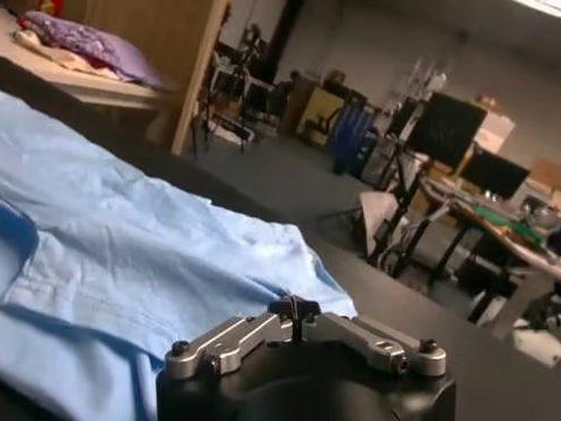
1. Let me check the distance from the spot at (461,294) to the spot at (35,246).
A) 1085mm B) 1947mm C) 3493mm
C
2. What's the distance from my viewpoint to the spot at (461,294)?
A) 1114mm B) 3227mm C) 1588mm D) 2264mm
B
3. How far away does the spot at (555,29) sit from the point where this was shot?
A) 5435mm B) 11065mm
A
